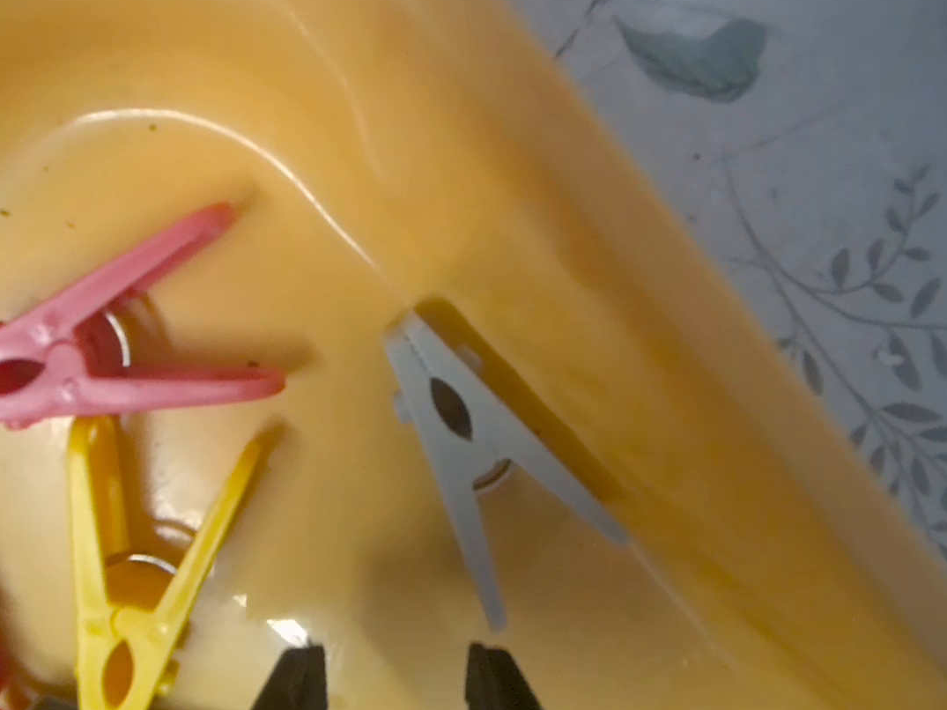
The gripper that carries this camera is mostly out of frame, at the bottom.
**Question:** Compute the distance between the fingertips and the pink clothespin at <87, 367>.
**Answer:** Estimated at 2.7 inches.

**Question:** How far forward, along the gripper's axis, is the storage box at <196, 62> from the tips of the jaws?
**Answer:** About 1.7 inches along the axis.

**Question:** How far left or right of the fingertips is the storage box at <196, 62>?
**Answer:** Roughly 1.3 inches to the left.

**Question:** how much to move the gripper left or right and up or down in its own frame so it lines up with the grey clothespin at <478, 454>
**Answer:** Aligning the claw with the grey clothespin at <478, 454> in the gripper frame takes 0.5 inches to the right and 1.1 inches up.

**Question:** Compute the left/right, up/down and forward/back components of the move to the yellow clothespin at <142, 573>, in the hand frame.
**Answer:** It needs 1.8 inches to the left, 0.4 inches up and 0.5 inches forward.

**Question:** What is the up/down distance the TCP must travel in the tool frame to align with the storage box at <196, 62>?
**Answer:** You need 3.3 inches up.

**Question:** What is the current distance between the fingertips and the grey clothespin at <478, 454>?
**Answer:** Around 1.5 inches, I'd say.

